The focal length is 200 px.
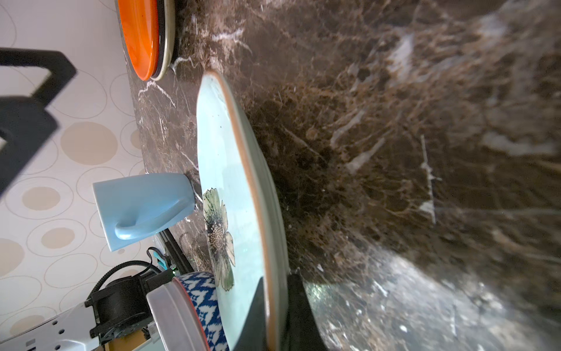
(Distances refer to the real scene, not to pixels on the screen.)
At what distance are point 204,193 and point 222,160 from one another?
0.182 feet

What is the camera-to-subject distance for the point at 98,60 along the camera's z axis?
1.525 feet

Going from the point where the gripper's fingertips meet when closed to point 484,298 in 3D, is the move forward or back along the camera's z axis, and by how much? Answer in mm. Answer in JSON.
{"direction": "back", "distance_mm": 19}

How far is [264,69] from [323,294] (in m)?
0.151

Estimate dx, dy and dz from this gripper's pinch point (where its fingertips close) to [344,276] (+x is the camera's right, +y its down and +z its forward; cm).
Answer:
(4.0, 0.9, 2.7)

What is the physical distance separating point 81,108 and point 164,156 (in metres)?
0.301

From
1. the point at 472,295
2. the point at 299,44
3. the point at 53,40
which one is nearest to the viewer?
the point at 472,295

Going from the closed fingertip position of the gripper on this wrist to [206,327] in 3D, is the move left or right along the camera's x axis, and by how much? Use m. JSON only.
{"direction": "left", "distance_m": 0.068}

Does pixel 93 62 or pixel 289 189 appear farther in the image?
pixel 93 62

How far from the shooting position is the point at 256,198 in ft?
0.233

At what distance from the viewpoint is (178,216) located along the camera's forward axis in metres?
0.274

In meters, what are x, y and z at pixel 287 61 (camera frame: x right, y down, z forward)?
(0.004, -0.063, 0.119)

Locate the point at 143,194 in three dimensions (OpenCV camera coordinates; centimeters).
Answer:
(-17.0, 2.4, 24.2)

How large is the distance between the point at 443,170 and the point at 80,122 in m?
0.690

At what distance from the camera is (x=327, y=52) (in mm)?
100

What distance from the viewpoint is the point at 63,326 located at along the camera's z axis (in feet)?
0.992

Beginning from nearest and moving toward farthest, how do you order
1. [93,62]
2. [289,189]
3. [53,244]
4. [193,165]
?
[289,189], [193,165], [93,62], [53,244]

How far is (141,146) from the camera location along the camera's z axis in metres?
0.507

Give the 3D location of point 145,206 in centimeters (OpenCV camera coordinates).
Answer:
(-16.2, 3.8, 23.6)

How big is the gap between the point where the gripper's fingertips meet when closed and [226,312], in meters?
0.107

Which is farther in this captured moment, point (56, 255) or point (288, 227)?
point (56, 255)

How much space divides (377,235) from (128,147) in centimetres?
67.3

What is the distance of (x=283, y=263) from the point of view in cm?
7.5

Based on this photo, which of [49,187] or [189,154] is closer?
[189,154]

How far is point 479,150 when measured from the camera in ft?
0.224

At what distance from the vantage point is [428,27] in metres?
0.071

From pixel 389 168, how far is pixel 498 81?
0.042 meters
